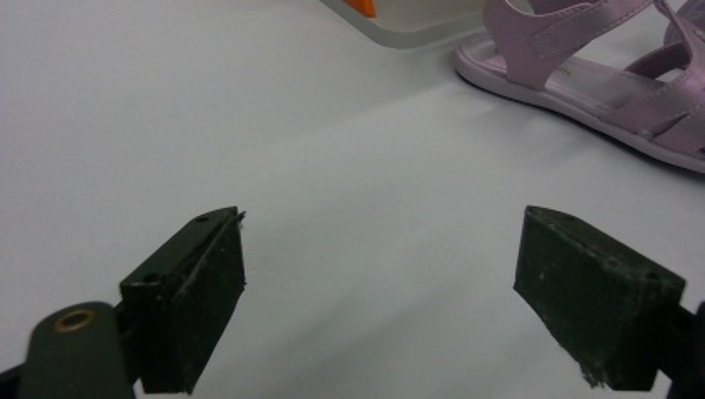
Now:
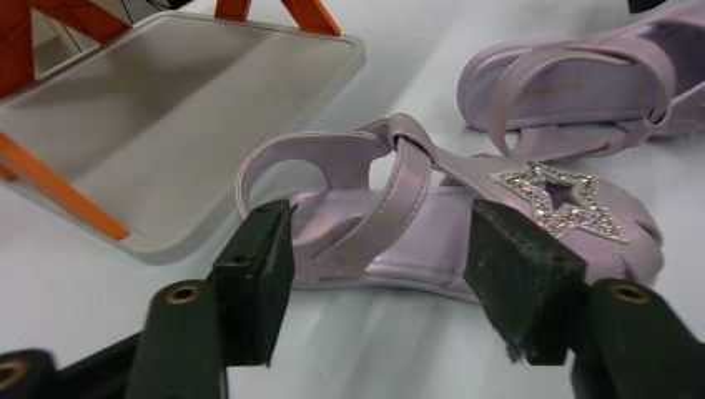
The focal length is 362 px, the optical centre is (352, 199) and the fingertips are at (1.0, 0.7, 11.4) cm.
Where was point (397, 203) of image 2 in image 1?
[609, 11]
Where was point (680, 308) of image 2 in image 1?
out of view
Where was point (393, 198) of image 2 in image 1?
[607, 6]
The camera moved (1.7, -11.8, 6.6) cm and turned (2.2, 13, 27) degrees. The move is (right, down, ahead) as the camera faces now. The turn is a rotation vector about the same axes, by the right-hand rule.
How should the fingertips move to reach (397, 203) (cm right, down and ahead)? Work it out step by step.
Match in image 1: (609, 11)
Lens distortion: small
Corrected for the turn = (609, 11) rotated by (-2.2, -13, -27) degrees = (407, -23)
Shift in y = -23 - 203 = -226 px
Pixels from centre = -23 - 199 = -222 px
Depth = (focal length × move down - pixels from centre × move ahead) / shift = (362 × (-11.8) - (-222) × 6.6) / (-226) = (-4271.6 - (-1465.2)) / (-226) = -2806.4 / (-226) = 12.4 cm
Right of the camera = (x - centre x) × depth / focal length = (397 - 352) × 12.4 / 362 = 1.5 cm
Down from the camera = (y - centre y) × depth / focal length = (203 - 199) × 12.4 / 362 = 0.1 cm
Offset = (right, down, depth) - fingertips = (1.5, 0.1, 12.4) - (1.0, 0.7, 11.4) = (0.5, -0.6, 1.0) cm
Is that point where the fingertips would close? maybe
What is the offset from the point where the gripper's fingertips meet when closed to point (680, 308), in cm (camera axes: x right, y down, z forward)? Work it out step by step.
Match in image 1: out of view, so can't triangulate
Estimated depth ≈ 15.4 cm
Right of the camera ≈ 14.1 cm
Down from the camera ≈ 4.7 cm
Offset = (right, down, depth) - fingertips = (14.1, 4.7, 15.4) - (1.0, 0.7, 11.4) = (13.1, 4.0, 4.0) cm
Is that point where the fingertips would close? no
